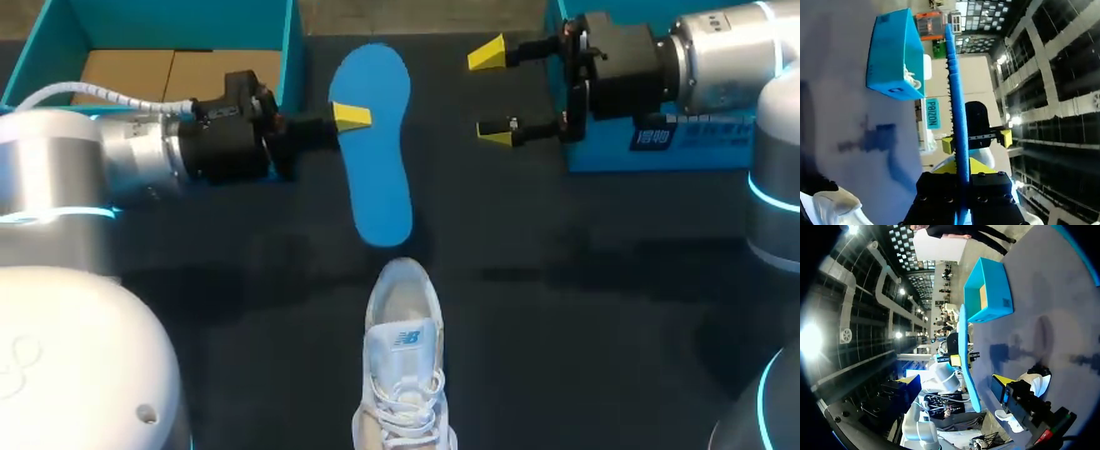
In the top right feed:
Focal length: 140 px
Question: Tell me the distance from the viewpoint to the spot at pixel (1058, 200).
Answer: 387cm

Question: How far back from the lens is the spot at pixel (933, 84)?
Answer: 257cm

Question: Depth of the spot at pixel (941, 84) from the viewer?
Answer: 258cm

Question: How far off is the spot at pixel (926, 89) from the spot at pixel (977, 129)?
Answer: 231cm

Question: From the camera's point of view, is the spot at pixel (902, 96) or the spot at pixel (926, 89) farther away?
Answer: the spot at pixel (926, 89)

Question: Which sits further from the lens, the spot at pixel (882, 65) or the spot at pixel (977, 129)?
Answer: the spot at pixel (882, 65)

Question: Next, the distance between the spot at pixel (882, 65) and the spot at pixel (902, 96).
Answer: 25cm

